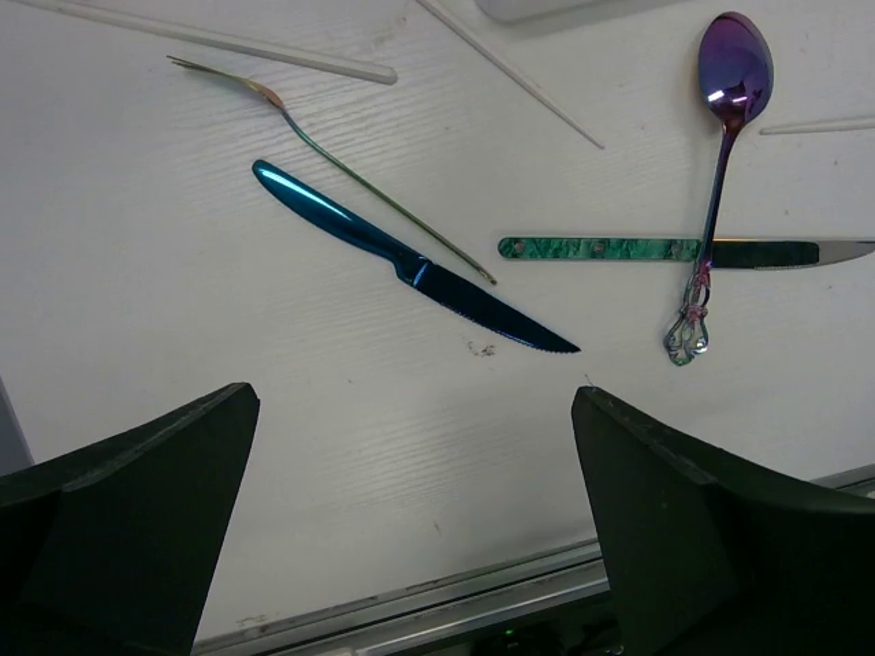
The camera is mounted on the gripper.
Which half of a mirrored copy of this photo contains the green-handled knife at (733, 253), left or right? left
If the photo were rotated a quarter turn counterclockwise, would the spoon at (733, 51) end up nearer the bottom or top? top
